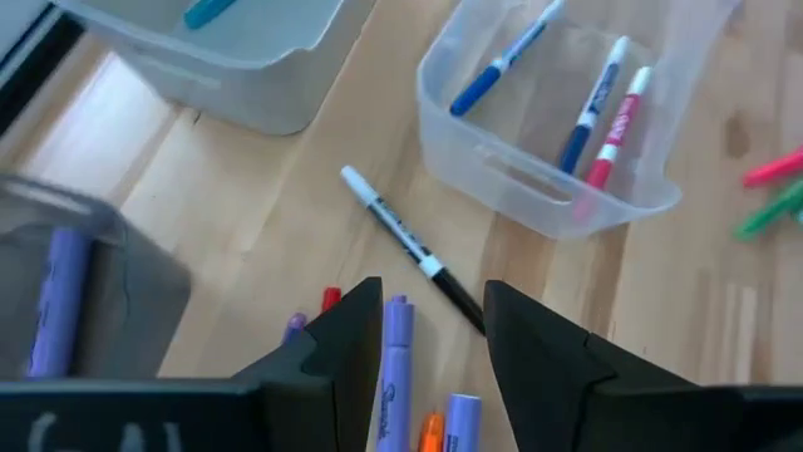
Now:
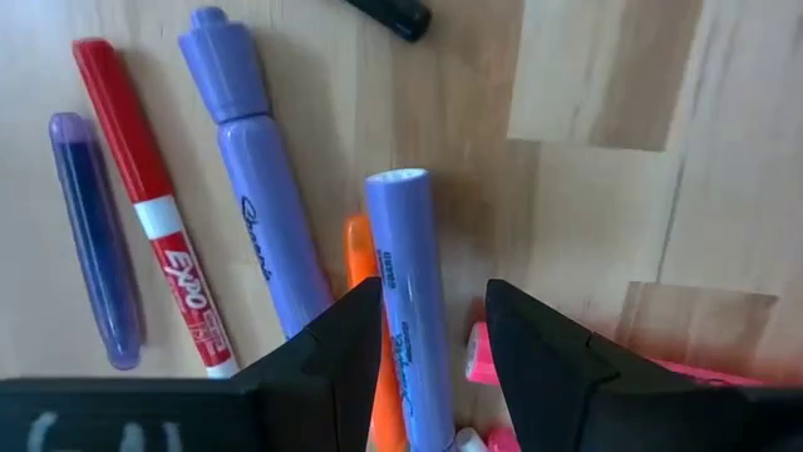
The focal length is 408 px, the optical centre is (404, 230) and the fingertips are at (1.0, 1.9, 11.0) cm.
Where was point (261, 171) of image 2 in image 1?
[401, 373]
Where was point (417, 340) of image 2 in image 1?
out of view
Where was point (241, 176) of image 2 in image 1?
[390, 372]
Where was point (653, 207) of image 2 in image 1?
out of view
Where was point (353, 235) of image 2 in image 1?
[432, 426]
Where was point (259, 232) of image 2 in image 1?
[390, 407]
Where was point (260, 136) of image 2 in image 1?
[405, 355]
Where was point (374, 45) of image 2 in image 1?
[464, 332]
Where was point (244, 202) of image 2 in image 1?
[388, 386]
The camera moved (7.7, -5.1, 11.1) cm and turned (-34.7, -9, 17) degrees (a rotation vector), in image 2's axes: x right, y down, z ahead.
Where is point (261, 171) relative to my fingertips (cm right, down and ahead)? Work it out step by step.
Same point in image 1: (401, 373)
Lens distortion: small
With the camera's turn undone = (401, 373) rotated by (34.7, 9, -17) degrees = (471, 106)
Disparity in x = 471 - 261 = 210 px
Pixels from centre = 471 - 404 = 67 px
Depth = (focal length * move right - pixels from centre * move ahead) / disparity = (408 * 7.7 - 67 * 11.1) / 210 = (3141.6 - 743.7) / 210 = 2397.9 / 210 = 11.4 cm
Right of the camera = (x - centre x) * depth / focal length = (261 - 404) * 11.4 / 408 = -4.0 cm
Down from the camera = (y - centre y) * depth / focal length = (171 - 230) * 11.4 / 408 = -1.6 cm
Offset = (right, down, depth) - fingertips = (-4.0, -1.6, 11.4) - (1.0, 1.9, 11.0) = (-5.0, -3.5, 0.4) cm
Would closing now pinch that exact spot? no
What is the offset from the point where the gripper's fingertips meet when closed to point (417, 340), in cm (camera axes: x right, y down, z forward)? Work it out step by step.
Same point in image 1: out of view, so can't triangulate
Depth by eye ≈ 11.9 cm
Right of the camera = (x - centre x) * depth / focal length = (417 - 404) * 11.9 / 408 = 0.4 cm
Down from the camera = (y - centre y) * depth / focal length = (340 - 230) * 11.9 / 408 = 3.2 cm
Offset = (right, down, depth) - fingertips = (0.4, 3.2, 11.9) - (1.0, 1.9, 11.0) = (-0.6, 1.3, 0.9) cm
Would closing now pinch that exact spot? maybe
